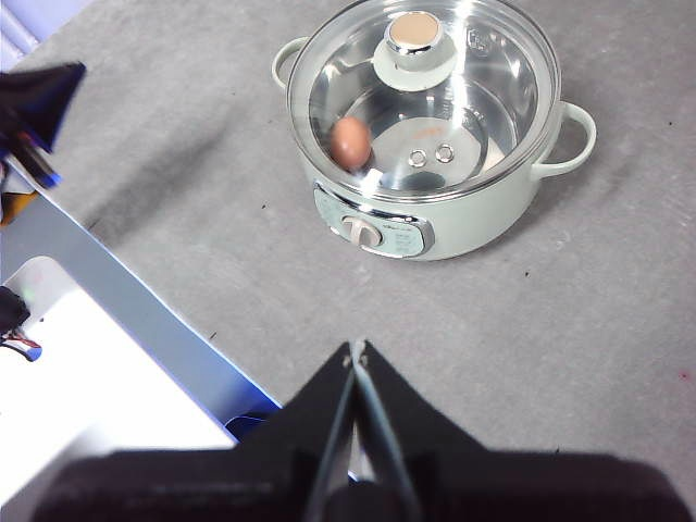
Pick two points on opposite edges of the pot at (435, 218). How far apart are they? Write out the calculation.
Physical span ≈ 23.7 cm
Opposite edges: (311, 183), (554, 49)
Span in the image = √((554 - 311)² + (183 - 49)²) = 277 px
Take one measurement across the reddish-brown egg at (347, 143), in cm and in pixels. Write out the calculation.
Physical span ≈ 3.9 cm
Opposite edges: (331, 143), (370, 143)
Span in the image = 370 - 331 = 39 px
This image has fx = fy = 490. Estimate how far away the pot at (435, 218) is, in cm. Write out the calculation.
Distance = focal length · physical span / span in the image = 490 · 23.7 / 277 = 41.9 cm
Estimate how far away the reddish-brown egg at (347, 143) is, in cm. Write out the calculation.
Distance = focal length · physical span / span in the image = 490 · 3.9 / 39 = 49.0 cm
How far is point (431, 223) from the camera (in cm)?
41.3
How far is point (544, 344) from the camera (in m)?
0.463
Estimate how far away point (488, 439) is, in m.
0.437
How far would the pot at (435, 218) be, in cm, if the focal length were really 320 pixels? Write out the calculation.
Distance = focal length · physical span / span in the image = 320 · 23.7 / 277 = 27.4 cm
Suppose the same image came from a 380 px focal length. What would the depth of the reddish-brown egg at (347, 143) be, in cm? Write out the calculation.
Distance = focal length · physical span / span in the image = 380 · 3.9 / 39 = 38.0 cm
